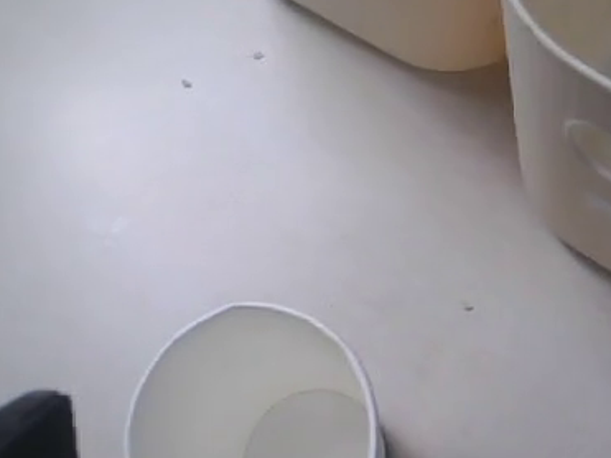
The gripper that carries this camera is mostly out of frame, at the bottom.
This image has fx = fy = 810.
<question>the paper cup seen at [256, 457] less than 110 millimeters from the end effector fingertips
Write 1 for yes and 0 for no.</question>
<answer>0</answer>
